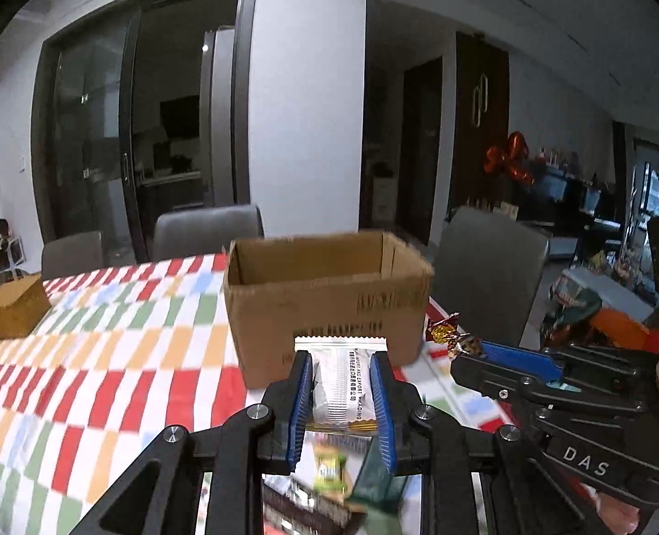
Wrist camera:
How far is the dark bar at (312, 518) away from the open cardboard box at (326, 297)? Approx. 21.9 centimetres.
So which is further, the spot at pixel (131, 246) or the open cardboard box at (326, 297)? The spot at pixel (131, 246).
The small green packet at (331, 472) is less than 50 centimetres from camera, true? Yep.
From where this photo was taken, how far away is the spot at pixel (162, 302)? Approx. 52.3 centimetres.
What is the true 3D distance from the small green packet at (331, 472) to the white snack packet at (340, 384)? Approx. 18.3 centimetres.
So is the spot at pixel (129, 348) further from the camera than 30 centimetres, would you say? Yep.
